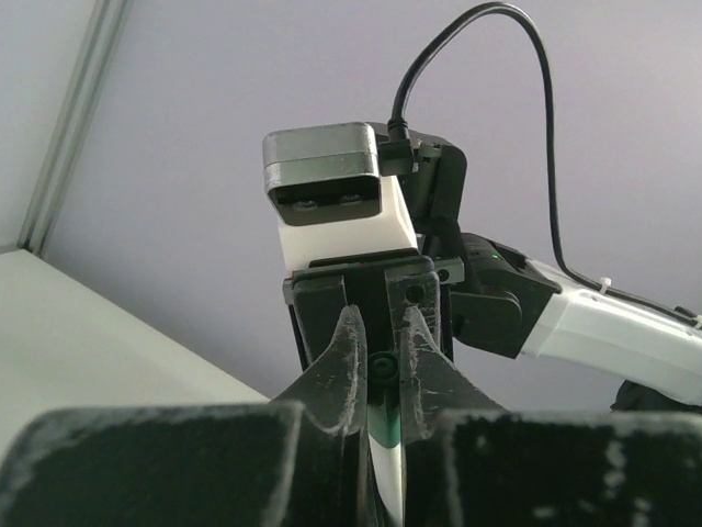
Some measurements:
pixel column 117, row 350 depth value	0.654 metres
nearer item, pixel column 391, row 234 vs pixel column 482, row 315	pixel column 391, row 234
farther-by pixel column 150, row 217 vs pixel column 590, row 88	0.187 metres
